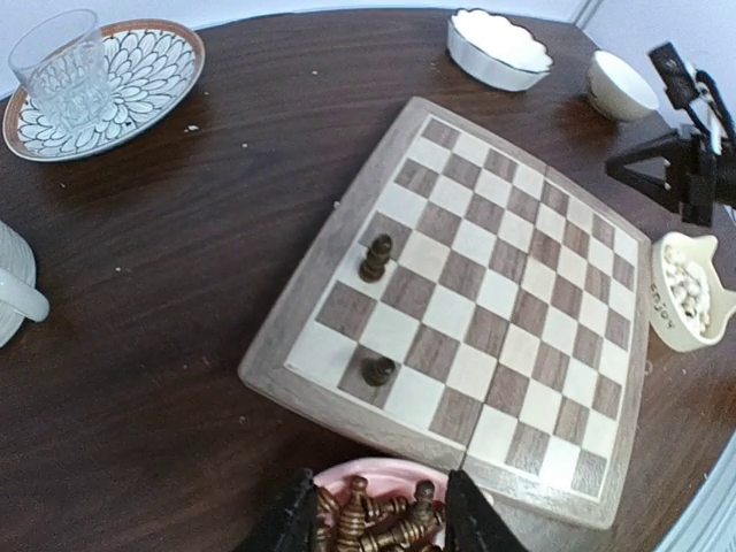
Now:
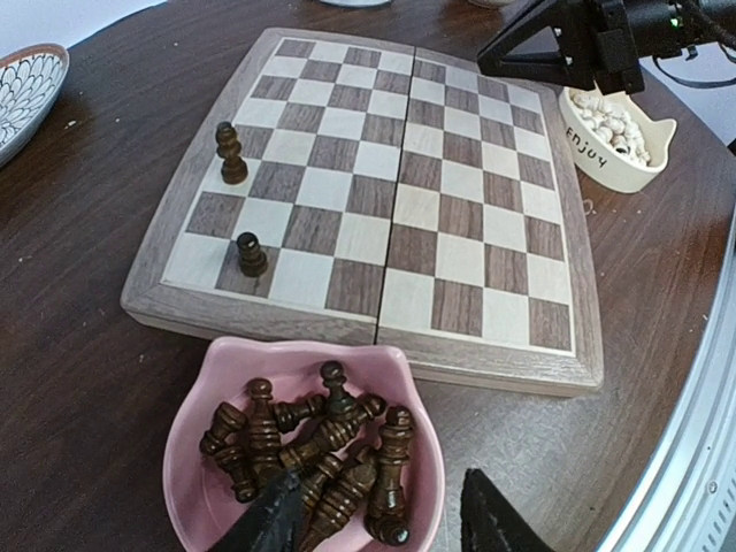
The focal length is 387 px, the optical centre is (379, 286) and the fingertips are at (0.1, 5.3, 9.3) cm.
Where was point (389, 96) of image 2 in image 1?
[518, 221]
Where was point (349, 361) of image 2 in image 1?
[440, 484]
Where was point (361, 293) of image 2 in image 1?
[460, 423]
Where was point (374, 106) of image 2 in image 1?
[504, 230]
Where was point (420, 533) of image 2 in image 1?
out of view
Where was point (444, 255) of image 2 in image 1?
[530, 401]
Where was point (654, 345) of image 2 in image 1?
[657, 496]
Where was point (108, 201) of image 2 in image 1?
[225, 242]
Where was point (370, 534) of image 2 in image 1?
out of view
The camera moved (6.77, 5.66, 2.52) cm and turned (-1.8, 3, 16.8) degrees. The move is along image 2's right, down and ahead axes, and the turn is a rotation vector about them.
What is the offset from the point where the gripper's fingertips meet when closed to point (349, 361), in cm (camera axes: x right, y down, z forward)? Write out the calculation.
Same point in image 1: (440, 484)
Lens distortion: too large to triangulate
Depth ≈ 17.4 cm
Right of the camera = (x - centre x) · depth / focal length = (349 - 379) · 17.4 / 387 = -1.3 cm
Down from the camera = (y - centre y) · depth / focal length = (361 - 286) · 17.4 / 387 = 3.4 cm
From the fingertips = (right, down, depth) - fingertips = (-1.3, 3.4, 17.4) - (0.1, 5.3, 9.3) = (-1.4, -1.9, 8.1) cm
If I closed now, would that point be between the fingertips? no
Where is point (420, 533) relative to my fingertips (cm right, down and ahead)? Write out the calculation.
Same point in image 1: out of view, so can't triangulate
Depth ≈ 14.8 cm
Right of the camera ≈ 1.8 cm
Down from the camera ≈ 10.9 cm
From the fingertips = (right, down, depth) - fingertips = (1.8, 10.9, 14.8) - (0.1, 5.3, 9.3) = (1.7, 5.6, 5.5) cm
If I closed now, would that point be between the fingertips? no
